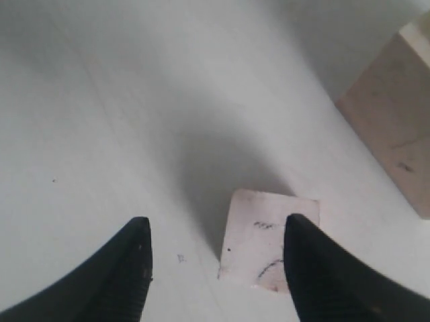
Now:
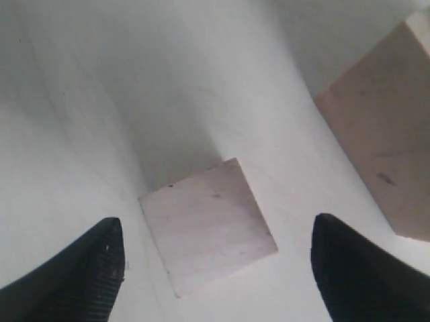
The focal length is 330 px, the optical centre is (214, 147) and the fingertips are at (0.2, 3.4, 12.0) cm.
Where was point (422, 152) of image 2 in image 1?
out of view
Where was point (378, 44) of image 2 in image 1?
[380, 52]
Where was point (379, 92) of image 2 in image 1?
[387, 91]
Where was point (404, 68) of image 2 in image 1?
[404, 70]
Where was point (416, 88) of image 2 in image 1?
[417, 85]
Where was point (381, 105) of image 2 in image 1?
[391, 102]
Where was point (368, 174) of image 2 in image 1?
[389, 165]
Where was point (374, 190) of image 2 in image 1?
[397, 179]
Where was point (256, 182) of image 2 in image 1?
[294, 179]
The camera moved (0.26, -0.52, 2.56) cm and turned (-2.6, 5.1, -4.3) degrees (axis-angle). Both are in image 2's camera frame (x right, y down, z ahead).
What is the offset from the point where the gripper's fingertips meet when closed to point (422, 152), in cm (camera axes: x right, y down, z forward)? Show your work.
Same point in image 1: out of view, so can't triangulate
Depth ≈ 11.5 cm
Right of the camera = (x − centre x) × depth / focal length = (422 − 214) × 11.5 / 330 = 7.2 cm
Down from the camera = (y − centre y) × depth / focal length = (152 − 147) × 11.5 / 330 = 0.2 cm
From the fingertips = (right, down, depth) − fingertips = (7.2, 0.2, 11.5) − (0.2, 3.4, 12.0) = (7.0, -3.2, -0.5) cm
Is that point where the fingertips would close? no
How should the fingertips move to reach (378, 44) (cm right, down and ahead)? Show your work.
Same point in image 1: (380, 52)
Lens distortion: small
With the camera's turn undone = (380, 52) rotated by (2.6, -5.1, 4.3) degrees = (353, 51)
Disparity in x = 353 − 378 = -25 px
Pixels from centre = 353 − 214 = 139 px
Depth = (focal length × move right − pixels from centre × move ahead) / disparity = (330 × 0.26 − 139 × 2.56) / (-25) = (85.8 − 355.84) / (-25) = -270.04 / (-25) = 10.8 cm
Right of the camera = (x − centre x) × depth / focal length = (378 − 214) × 10.8 / 330 = 5.4 cm
Down from the camera = (y − centre y) × depth / focal length = (44 − 147) × 10.8 / 330 = -3.4 cm
From the fingertips = (right, down, depth) − fingertips = (5.4, -3.4, 10.8) − (0.2, 3.4, 12.0) = (5.2, -6.8, -1.2) cm
Is that point where the fingertips would close? no
